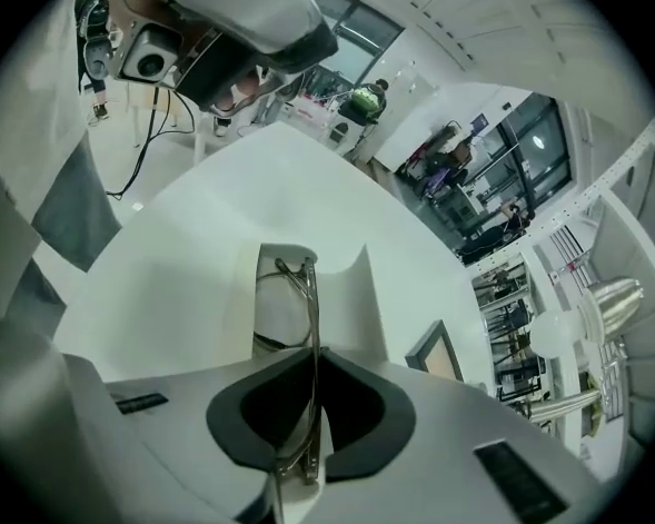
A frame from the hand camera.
Find the depth of the surface at column 464, row 187. (in inches) -> 108.4 in
Compare the depth of the surface at column 293, row 279 and the surface at column 208, row 254; which is closer to the camera? -> the surface at column 208, row 254
Which is more close to camera, the surface at column 295, row 179 or the surface at column 177, row 219? -> the surface at column 177, row 219
Depth to the surface at column 400, row 361, please. (in inches) -> 6.2 in
